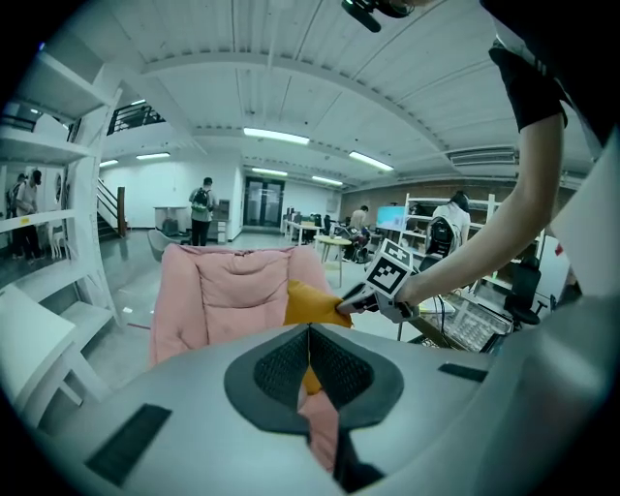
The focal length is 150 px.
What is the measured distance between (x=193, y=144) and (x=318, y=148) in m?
3.696

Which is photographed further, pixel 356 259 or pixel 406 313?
pixel 356 259

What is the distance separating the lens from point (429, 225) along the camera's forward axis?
133.7 cm

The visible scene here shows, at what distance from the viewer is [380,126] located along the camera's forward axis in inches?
83.23

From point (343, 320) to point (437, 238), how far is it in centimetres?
162.7

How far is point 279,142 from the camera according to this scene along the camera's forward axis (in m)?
3.357

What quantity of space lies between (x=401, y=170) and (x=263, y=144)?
14.025ft

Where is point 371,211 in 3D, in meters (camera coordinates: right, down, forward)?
(2.417, -1.499, 5.315)

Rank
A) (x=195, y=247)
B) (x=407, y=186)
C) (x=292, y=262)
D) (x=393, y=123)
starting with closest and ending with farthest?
1. (x=195, y=247)
2. (x=292, y=262)
3. (x=393, y=123)
4. (x=407, y=186)

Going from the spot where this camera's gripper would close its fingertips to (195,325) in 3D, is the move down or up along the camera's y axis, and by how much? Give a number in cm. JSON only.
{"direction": "down", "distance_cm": 19.5}

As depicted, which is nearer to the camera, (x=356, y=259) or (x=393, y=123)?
(x=393, y=123)

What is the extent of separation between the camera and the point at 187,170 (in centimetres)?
337.1

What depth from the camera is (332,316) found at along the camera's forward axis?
329 millimetres

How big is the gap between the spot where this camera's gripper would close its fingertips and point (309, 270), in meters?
0.527

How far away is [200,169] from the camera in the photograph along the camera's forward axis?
3514 mm

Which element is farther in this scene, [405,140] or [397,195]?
[397,195]

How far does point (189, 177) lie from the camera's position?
11.334 ft

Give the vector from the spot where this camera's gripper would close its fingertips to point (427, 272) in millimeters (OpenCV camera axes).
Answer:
(205, -13, 110)

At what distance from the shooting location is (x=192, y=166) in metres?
3.403

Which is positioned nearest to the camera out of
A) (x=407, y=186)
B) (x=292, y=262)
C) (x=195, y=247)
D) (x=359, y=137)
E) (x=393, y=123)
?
(x=195, y=247)

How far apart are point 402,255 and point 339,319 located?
0.673 feet

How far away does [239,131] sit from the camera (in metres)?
2.672

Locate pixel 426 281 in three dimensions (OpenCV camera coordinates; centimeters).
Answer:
(20.9, 5.5, 21.7)

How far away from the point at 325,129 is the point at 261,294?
3.446 metres

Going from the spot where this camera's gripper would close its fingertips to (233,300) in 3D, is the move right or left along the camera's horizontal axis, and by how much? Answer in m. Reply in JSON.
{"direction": "left", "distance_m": 0.300}

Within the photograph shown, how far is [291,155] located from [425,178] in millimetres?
4093

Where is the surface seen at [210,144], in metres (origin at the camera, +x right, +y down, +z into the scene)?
(-2.890, -3.113, 3.275)
